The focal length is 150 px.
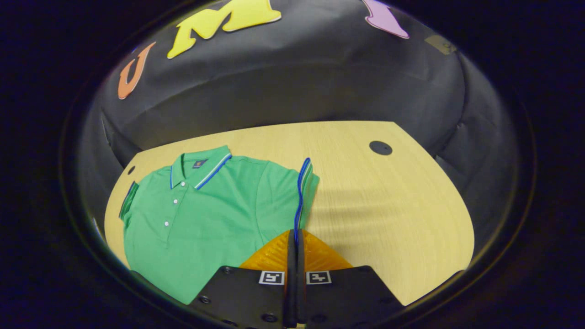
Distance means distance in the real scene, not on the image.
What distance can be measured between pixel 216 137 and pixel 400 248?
0.494 metres

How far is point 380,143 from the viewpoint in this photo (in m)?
0.292

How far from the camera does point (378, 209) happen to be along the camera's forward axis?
17.4cm

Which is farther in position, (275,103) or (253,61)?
(275,103)

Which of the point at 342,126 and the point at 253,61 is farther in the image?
the point at 342,126

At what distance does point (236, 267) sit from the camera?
0.063 meters

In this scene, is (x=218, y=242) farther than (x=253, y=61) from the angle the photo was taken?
No

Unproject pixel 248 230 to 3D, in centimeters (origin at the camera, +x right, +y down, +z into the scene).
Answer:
(-5.8, 9.0, 16.8)

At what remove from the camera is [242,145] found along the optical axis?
330 mm

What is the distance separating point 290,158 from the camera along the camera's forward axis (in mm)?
276

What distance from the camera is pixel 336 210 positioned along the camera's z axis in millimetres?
182

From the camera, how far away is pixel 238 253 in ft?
0.450

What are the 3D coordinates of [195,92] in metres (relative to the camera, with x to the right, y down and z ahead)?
(-0.268, -0.239, 0.280)

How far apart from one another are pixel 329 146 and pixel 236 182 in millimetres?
198

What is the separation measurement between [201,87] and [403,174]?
52.0 cm

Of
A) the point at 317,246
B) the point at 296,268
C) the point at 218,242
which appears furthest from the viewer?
the point at 218,242

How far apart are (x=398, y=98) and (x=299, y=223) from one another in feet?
1.473

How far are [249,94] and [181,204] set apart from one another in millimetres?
321

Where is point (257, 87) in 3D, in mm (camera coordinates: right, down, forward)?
(-89, -229, 300)

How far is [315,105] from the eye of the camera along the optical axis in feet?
1.147

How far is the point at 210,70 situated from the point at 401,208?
51.3 cm

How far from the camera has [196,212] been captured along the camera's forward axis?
185 millimetres

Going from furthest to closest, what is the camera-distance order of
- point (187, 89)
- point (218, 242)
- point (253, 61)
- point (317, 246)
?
point (187, 89)
point (253, 61)
point (218, 242)
point (317, 246)
